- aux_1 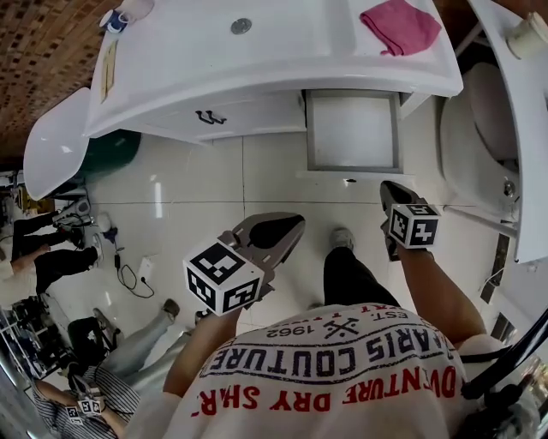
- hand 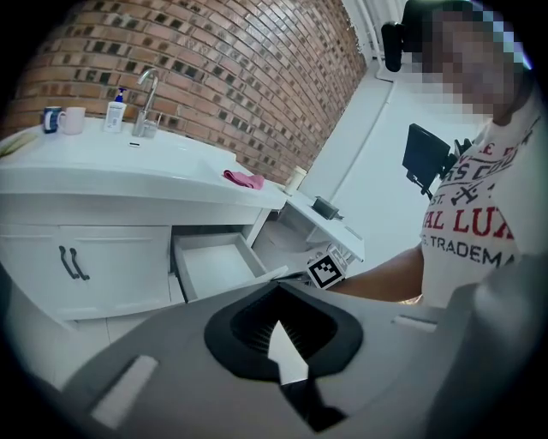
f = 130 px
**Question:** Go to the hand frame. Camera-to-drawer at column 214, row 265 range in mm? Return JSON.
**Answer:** {"answer_mm": 430}

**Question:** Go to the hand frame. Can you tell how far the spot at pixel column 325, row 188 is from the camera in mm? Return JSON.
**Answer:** {"answer_mm": 1361}

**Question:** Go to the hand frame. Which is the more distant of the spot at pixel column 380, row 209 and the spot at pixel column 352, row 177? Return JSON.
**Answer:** {"answer": "spot at pixel column 352, row 177"}

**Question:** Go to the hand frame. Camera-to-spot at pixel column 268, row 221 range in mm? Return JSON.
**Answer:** {"answer_mm": 1206}

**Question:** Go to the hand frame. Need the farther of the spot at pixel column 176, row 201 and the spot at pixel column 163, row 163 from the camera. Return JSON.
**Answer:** {"answer": "spot at pixel column 163, row 163"}

